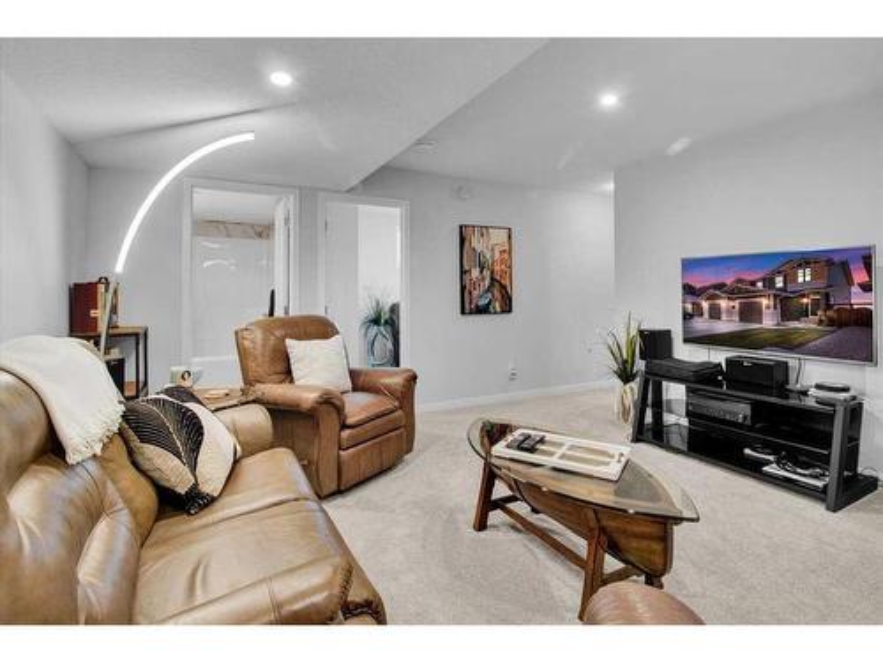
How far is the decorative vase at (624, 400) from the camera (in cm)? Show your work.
Endpoints: (632, 382), (624, 424)
Physical size ~ 37.4 cm
Size in pixels = sqrt((632 - 624)**2 + (424 - 382)**2) = 43 px
Focal length ~ 460 px
Depth = focal length * physical size / size in pixels = 460 * 37.4 / 43 = 400.1 cm
